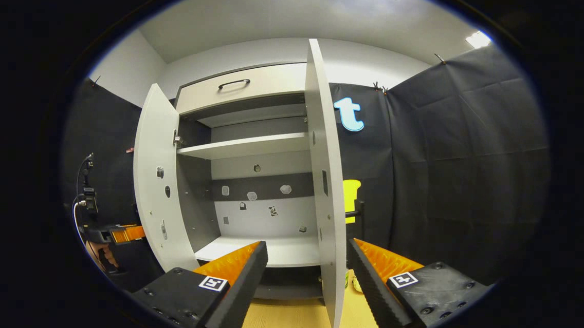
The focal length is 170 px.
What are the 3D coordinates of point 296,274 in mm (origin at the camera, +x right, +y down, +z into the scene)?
(10, 566, 593)

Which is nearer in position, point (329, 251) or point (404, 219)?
point (329, 251)

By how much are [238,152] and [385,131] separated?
1.109m

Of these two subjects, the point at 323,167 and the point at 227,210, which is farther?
the point at 227,210

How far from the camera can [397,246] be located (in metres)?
0.941

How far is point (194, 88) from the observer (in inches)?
19.23

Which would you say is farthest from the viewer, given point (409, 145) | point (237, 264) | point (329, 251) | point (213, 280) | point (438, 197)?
point (409, 145)

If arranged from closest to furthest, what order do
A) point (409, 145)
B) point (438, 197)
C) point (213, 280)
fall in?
point (213, 280) → point (438, 197) → point (409, 145)

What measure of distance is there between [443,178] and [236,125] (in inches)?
50.04

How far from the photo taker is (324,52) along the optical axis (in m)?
1.275

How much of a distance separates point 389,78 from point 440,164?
1179 millimetres

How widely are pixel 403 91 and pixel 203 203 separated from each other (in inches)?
65.62

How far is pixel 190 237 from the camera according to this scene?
1.657 feet

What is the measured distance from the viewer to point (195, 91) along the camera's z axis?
487 mm

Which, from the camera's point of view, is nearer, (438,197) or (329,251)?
(329,251)

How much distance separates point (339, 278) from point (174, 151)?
64.0 cm

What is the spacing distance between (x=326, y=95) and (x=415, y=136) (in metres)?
1.118

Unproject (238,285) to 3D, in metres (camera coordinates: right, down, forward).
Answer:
(-0.033, 0.079, 0.068)

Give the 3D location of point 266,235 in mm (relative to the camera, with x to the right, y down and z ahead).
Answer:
(-137, 418, 773)

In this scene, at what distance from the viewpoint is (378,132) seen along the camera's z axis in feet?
3.730

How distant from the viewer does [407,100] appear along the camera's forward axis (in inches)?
39.62

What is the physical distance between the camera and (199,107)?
489 millimetres

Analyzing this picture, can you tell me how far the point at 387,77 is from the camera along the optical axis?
4.252ft
